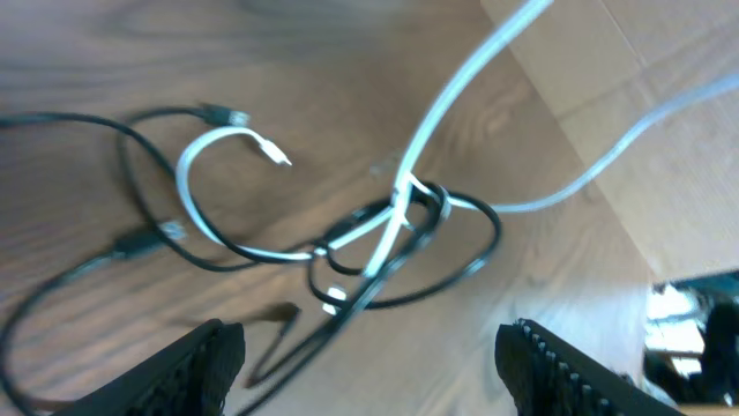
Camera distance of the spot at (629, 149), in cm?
About 71.1 cm.
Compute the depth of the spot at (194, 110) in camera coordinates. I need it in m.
The spot at (194, 110) sits about 0.303 m away.
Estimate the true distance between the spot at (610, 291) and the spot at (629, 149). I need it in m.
Straight line: 0.279 m.
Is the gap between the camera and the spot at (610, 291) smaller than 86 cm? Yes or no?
Yes
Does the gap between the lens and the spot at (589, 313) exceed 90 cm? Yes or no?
No
